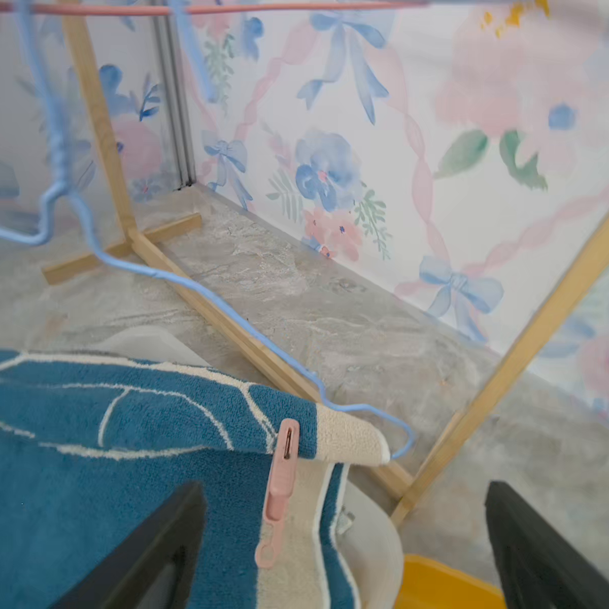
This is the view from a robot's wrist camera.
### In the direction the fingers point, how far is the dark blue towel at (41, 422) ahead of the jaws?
roughly 3 inches

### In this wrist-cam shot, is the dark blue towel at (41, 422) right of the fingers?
no

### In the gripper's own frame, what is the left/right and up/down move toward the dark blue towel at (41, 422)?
left: 7 inches / down: 2 inches

